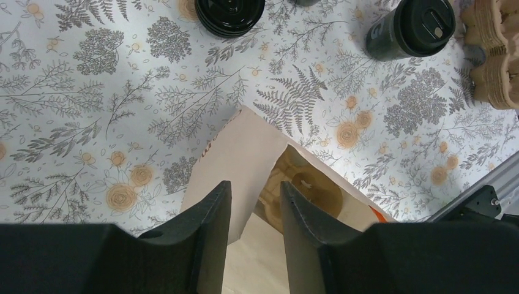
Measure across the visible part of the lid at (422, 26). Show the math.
Physical size ~ 7.6 cm
Endpoints: (401, 26), (455, 26)
Size in the image = 455 - 401 = 54 px
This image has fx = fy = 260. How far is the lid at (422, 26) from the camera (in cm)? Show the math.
Depth = focal length * physical size / size in the image = 260 * 7.6 / 54 = 36.6 cm
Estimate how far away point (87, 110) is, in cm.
35.2
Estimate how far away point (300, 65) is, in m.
0.422
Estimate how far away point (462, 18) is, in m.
0.488
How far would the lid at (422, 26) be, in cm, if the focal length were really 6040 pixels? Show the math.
Depth = focal length * physical size / size in the image = 6040 * 7.6 / 54 = 850.1 cm
